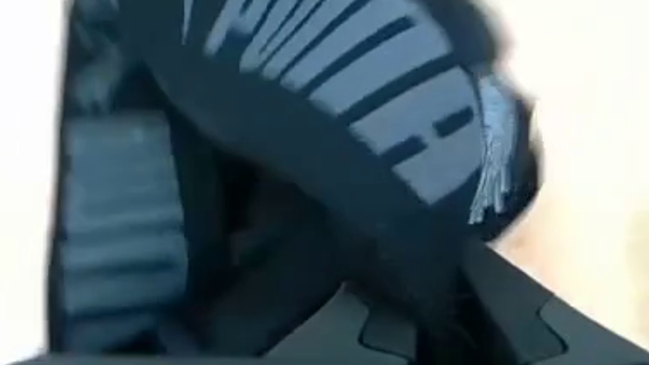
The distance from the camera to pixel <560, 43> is 21 centimetres.
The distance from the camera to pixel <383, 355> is 6 centimetres.
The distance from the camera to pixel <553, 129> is 20 centimetres.
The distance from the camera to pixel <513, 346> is 6 centimetres.
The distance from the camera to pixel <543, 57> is 21 centimetres.
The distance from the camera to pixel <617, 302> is 18 centimetres.
